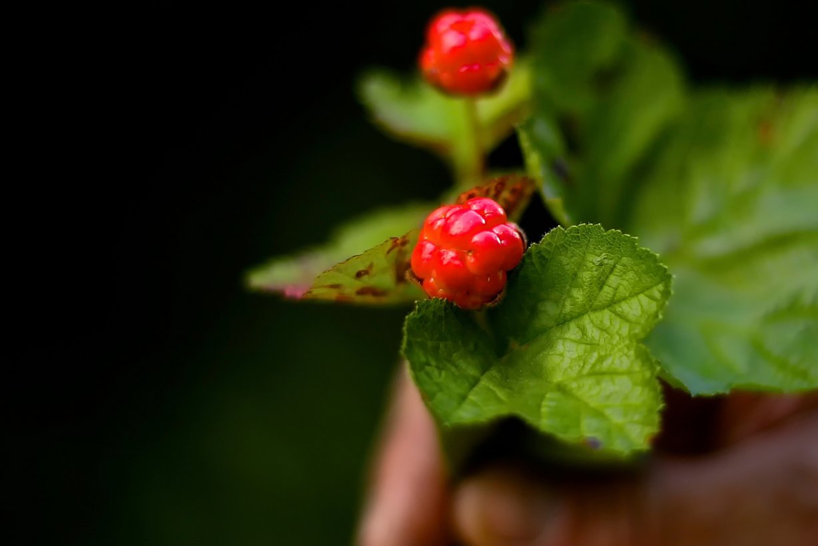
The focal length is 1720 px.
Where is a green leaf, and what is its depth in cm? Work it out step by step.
Pixel: (764, 241)
Edges: (761, 90), (767, 387)
Apparent size = √((767 - 761)² + (387 - 90)²) = 297 px
True size ≈ 4.9 cm
Depth = focal length × true size / apparent size = 1720 × 4.9 / 297 = 28.4 cm
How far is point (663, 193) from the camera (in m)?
0.287
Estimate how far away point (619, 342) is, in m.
0.235
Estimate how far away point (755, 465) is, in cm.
31.9
